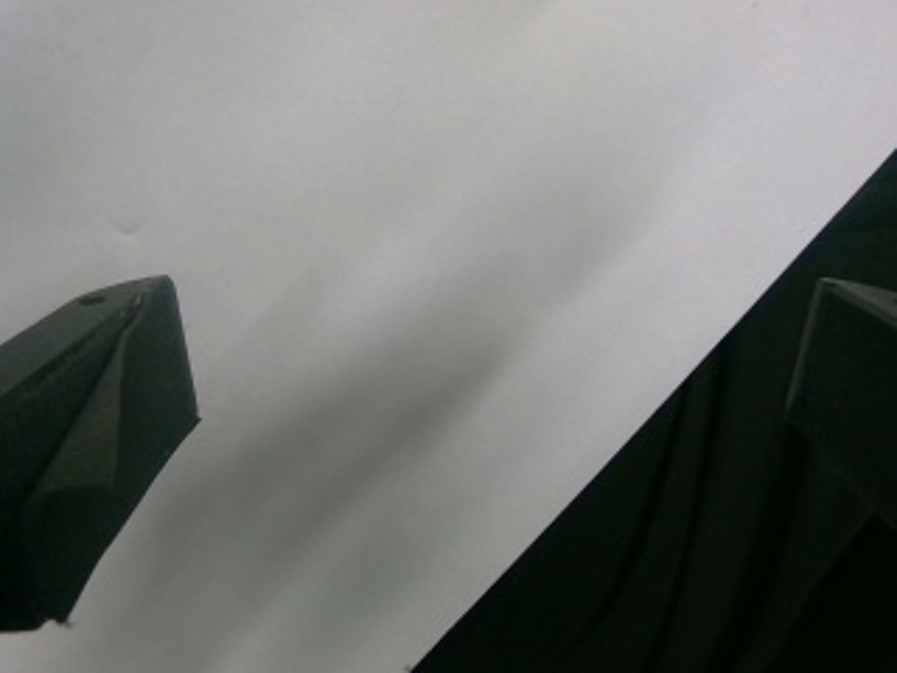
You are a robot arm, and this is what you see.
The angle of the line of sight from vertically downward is 19 degrees.
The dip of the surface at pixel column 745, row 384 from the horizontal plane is 8 degrees.
